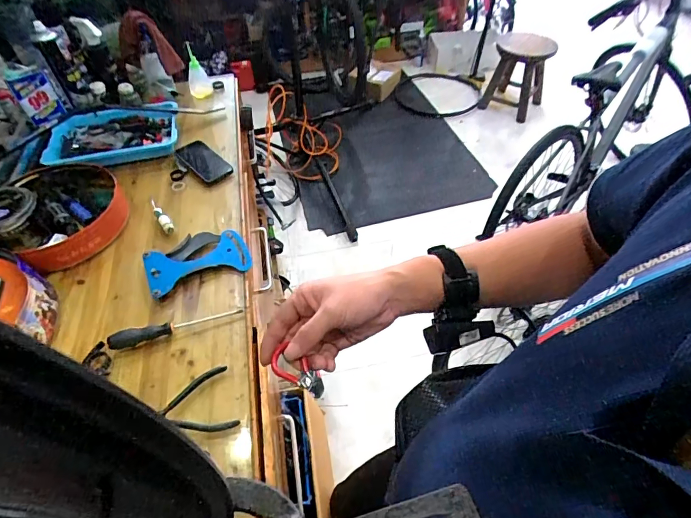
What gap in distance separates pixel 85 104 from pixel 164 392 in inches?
31.29

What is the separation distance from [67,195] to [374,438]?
3.498ft

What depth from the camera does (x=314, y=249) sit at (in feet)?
6.662

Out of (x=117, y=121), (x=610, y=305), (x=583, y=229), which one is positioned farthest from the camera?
(x=117, y=121)

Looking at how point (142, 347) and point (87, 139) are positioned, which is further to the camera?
point (87, 139)

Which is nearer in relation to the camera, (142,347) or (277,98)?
(142,347)

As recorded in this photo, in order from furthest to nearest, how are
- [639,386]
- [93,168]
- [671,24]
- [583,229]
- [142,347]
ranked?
1. [671,24]
2. [93,168]
3. [142,347]
4. [583,229]
5. [639,386]

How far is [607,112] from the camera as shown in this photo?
1.699 metres

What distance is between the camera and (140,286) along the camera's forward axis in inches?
31.95

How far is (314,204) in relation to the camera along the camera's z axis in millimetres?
2244

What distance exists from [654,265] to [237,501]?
263 millimetres

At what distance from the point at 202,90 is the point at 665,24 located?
1.910 m

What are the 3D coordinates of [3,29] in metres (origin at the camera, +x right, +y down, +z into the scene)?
(-0.916, -0.615, 1.097)

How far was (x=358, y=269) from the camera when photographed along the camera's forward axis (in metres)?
2.108

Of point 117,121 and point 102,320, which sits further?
point 117,121

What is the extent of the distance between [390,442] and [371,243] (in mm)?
1032

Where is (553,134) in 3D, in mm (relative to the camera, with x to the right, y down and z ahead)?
(748, -447, 1467)

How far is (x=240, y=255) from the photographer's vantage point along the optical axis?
83.5 centimetres

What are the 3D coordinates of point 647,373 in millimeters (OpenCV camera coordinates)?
(130, 49, 175)

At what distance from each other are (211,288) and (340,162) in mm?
1876

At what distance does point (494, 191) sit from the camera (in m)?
2.414

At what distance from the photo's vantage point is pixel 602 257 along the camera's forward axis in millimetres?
422

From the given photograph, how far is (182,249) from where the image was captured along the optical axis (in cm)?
83.4
